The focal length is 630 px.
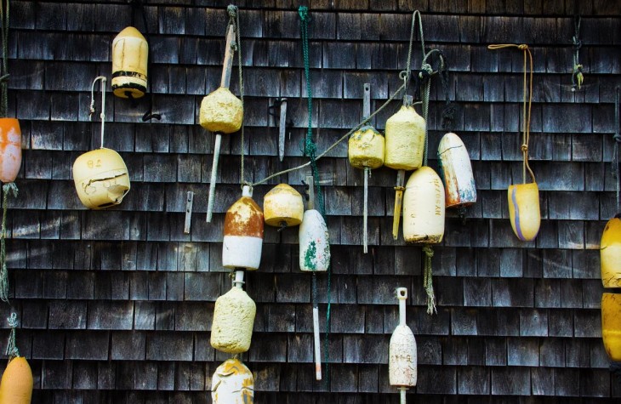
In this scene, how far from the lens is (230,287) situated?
140 inches

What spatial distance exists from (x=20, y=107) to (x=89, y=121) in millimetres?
395

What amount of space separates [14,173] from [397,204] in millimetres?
2121

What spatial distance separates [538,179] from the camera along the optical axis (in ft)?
11.9

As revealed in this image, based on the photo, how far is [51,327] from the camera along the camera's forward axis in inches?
137

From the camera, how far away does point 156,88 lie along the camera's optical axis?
3.63m

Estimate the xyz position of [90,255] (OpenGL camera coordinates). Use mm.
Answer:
(-1230, -300, -3535)

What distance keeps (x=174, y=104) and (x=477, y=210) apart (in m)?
1.84

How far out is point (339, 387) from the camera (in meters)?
3.53

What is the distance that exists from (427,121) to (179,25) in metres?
1.54

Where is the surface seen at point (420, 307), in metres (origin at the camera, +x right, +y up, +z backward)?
(0.62, -0.60, -3.57)

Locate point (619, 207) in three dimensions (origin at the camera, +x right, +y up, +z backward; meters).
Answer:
(1.76, -0.03, -3.60)

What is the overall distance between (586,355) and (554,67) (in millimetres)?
1653

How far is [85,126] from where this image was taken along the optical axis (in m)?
3.60

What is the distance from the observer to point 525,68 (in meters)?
3.65

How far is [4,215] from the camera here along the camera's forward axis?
3492mm

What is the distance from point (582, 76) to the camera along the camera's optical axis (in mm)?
3639

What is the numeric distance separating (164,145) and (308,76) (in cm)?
91
